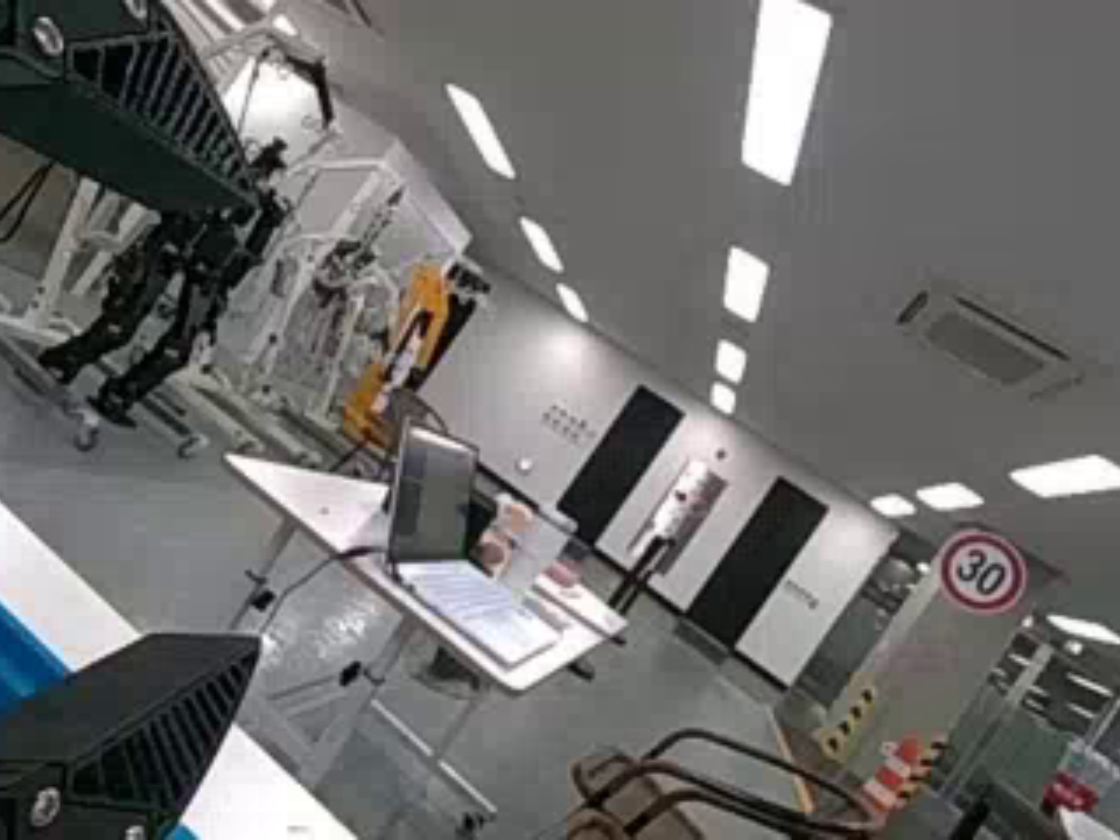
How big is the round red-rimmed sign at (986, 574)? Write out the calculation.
Real size ≈ 48.1 cm
Edges: (951, 539), (1012, 601)
Apparent size = √((1012 − 951)² + (601 − 539)²) = 87 px
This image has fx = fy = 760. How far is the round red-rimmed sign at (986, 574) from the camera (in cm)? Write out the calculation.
Depth = focal length × real size / apparent size = 760 × 48.1 / 87 = 420.2 cm
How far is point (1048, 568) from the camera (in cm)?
698.2
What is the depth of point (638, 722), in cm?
430.4
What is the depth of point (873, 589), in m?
8.637
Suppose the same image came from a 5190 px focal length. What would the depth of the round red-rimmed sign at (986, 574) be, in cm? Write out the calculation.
Depth = focal length × real size / apparent size = 5190 × 48.1 / 87 = 2869.4 cm
